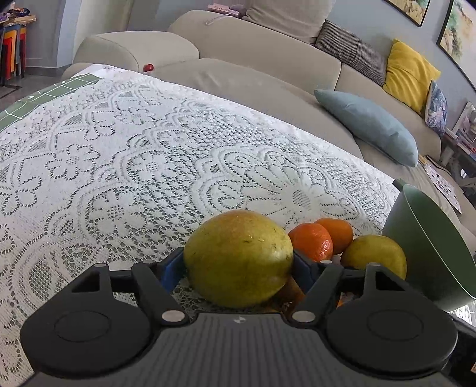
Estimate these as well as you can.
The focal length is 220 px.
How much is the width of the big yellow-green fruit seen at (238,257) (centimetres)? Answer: 6.2 cm, roughly.
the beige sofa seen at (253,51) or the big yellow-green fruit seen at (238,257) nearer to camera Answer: The big yellow-green fruit is nearer.
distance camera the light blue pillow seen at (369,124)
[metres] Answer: 0.632 m, roughly.
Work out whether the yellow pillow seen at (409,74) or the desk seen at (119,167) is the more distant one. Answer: That's the yellow pillow.
